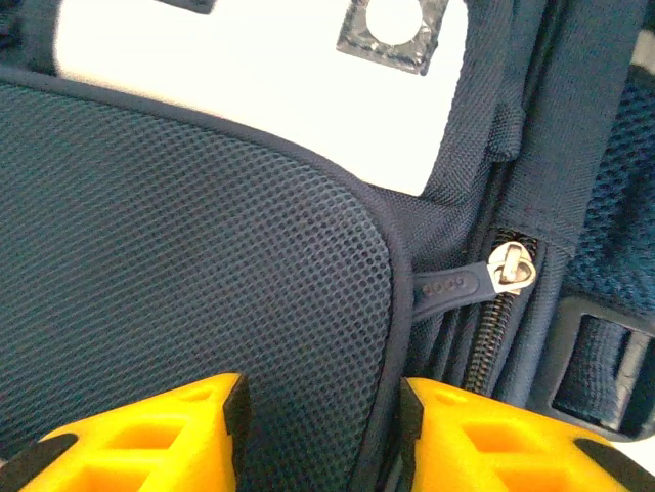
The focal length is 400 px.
what's the real distance the point at <514, 126> to the point at <106, 408> 5.0 inches
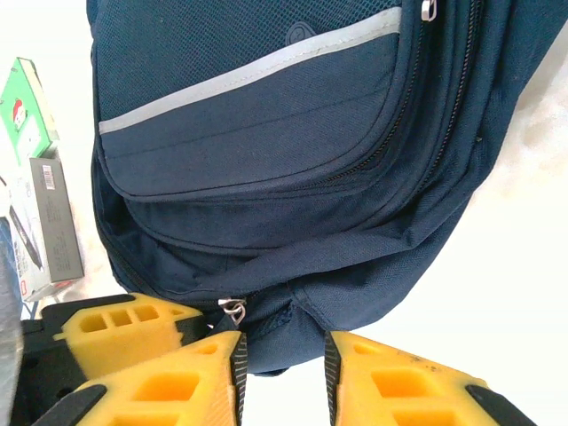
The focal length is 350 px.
what's the real distance the point at <33, 52> to the point at <151, 142> 15.1 inches
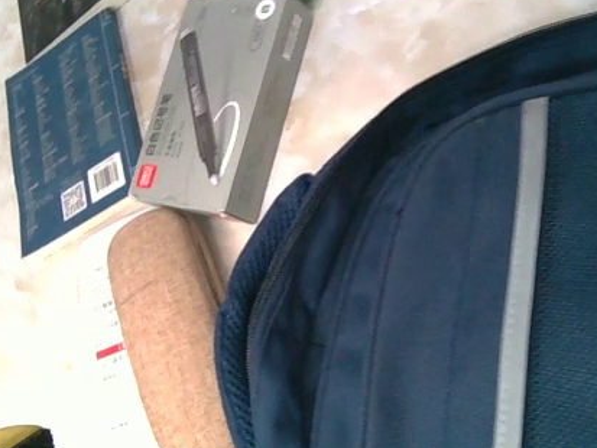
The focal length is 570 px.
what's the real distance the point at <78, 213> to the point at <151, 415> 7.4 inches
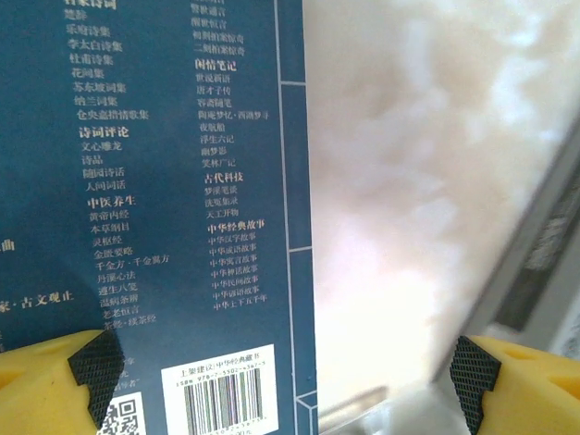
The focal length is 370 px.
what's the real distance the point at <469, 287> to the point at <327, 411> 3.1 inches
